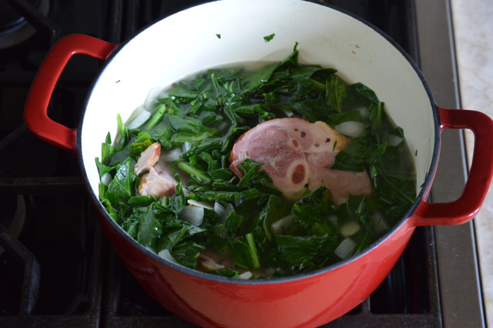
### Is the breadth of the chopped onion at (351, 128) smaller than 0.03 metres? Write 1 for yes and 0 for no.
1

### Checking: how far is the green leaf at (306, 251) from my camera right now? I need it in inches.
20.2

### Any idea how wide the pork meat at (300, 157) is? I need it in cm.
6.1

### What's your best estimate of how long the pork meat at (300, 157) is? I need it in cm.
10.6

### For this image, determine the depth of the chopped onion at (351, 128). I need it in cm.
58.7

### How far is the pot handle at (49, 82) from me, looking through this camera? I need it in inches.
19.7

